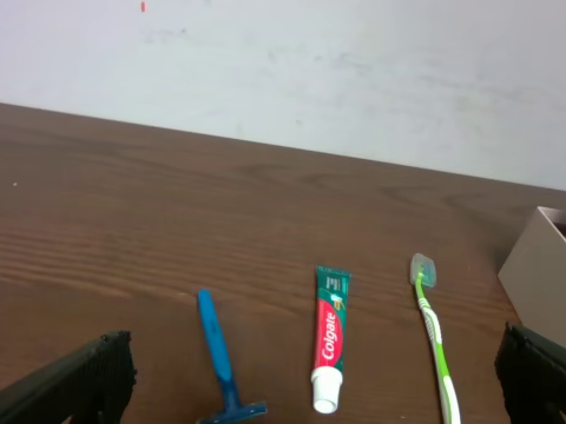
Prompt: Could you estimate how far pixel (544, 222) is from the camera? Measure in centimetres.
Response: ~33.8 cm.

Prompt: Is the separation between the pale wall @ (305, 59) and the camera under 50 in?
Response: Yes.

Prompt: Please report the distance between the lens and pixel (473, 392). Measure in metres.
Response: ~0.280 m.

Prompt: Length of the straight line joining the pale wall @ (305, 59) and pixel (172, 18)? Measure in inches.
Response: ~7.3 in.

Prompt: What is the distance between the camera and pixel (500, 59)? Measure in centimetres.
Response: ~52.5 cm.

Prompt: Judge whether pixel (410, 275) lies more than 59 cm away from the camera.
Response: No.

